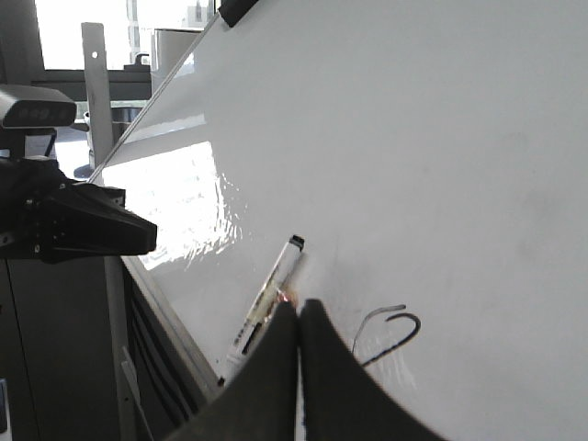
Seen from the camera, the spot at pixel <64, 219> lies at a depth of 31 cm.
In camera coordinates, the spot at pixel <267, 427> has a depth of 6 cm.
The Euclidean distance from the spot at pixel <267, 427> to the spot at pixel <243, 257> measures 40 cm.
